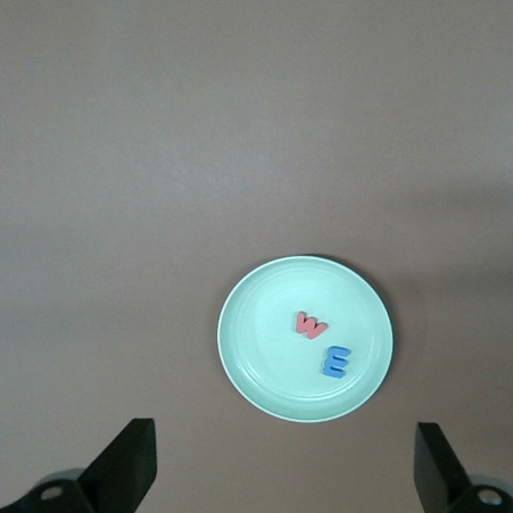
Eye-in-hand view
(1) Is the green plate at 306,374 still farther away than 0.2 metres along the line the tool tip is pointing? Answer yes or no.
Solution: Yes.
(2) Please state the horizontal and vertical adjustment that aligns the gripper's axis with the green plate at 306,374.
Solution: 0.001 metres to the right, then 0.086 metres down.
